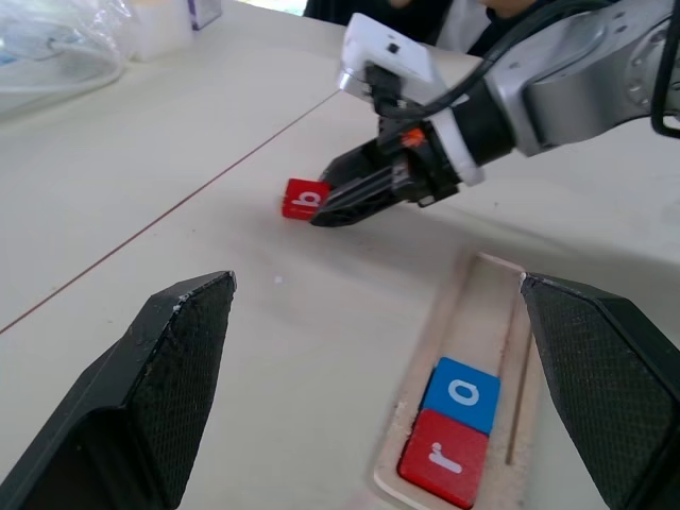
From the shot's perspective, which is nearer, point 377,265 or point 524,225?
point 377,265

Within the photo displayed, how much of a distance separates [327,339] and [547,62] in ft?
0.575

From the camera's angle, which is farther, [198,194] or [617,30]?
[198,194]

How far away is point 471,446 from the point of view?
18.0 cm

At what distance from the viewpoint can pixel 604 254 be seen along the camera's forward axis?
0.960 feet

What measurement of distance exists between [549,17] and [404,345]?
181mm

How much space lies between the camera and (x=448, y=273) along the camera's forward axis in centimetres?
26.1

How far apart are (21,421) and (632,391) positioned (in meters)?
0.209

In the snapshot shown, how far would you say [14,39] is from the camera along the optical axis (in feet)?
1.061

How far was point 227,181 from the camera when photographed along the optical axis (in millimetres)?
308

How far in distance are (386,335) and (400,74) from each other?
0.449 feet

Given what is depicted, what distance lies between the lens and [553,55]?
0.201 metres

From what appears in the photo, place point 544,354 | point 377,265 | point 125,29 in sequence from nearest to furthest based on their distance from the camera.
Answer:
point 544,354
point 377,265
point 125,29

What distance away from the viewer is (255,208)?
0.287 metres

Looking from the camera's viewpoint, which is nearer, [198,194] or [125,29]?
[198,194]

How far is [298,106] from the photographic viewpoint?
16.11 inches

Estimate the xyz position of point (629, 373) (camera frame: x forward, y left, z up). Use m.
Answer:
(0.065, -0.046, -0.019)

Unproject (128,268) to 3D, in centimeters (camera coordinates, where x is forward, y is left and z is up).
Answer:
(23.7, 12.1, -0.7)

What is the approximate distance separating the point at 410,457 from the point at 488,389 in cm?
5.3

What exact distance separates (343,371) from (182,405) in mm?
138

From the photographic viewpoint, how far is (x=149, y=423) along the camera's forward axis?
0.061 metres

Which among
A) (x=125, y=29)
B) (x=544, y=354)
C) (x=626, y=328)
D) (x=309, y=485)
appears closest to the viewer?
(x=626, y=328)

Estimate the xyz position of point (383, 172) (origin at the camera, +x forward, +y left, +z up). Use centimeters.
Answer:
(24.9, -2.6, 5.0)
